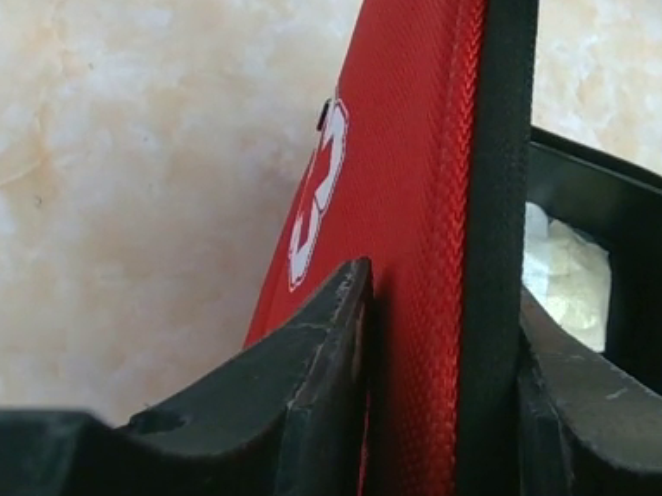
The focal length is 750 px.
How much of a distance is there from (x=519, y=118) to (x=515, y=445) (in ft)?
0.154

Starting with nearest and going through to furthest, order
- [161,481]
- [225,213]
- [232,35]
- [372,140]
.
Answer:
[161,481] < [372,140] < [225,213] < [232,35]

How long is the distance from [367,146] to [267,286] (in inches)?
8.97

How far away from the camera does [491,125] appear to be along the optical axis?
10.8 centimetres

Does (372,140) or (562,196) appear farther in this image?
(562,196)

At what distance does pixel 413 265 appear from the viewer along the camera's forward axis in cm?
11.5

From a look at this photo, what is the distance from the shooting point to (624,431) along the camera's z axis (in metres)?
0.070

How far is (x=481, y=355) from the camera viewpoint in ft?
0.330

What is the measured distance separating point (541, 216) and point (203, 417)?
384 mm

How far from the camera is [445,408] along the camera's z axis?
9.8cm

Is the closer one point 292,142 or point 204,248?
point 204,248

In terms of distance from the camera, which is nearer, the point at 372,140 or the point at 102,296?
the point at 372,140

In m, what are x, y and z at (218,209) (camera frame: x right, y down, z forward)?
(-0.061, -0.022, 0.429)

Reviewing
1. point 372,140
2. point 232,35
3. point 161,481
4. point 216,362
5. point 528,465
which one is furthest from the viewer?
point 232,35

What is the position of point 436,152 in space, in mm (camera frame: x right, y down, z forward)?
(16, -15, 113)

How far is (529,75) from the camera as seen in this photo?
11.2 cm

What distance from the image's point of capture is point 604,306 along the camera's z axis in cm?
41.8

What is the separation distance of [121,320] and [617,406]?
0.351 metres

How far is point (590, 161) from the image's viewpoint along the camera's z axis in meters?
0.385

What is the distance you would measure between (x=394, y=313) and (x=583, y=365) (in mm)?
35

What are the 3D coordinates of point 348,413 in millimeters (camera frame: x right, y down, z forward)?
(3, 25, 114)

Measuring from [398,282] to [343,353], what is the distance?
0.065 feet

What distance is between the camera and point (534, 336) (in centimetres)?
10.3
